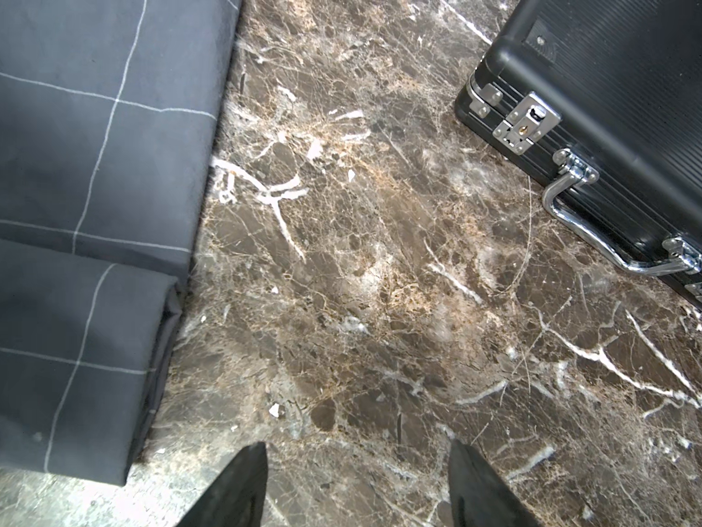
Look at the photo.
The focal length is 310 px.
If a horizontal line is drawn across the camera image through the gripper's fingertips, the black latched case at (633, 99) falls above it.
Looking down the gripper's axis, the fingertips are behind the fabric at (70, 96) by 157 millimeters.
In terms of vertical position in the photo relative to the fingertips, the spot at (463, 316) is further up.
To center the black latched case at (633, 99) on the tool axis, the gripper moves 193 millimeters right and 98 millimeters up.
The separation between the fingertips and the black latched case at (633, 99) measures 283 millimeters.
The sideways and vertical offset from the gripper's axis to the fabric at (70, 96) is 181 millimeters left and 99 millimeters up.
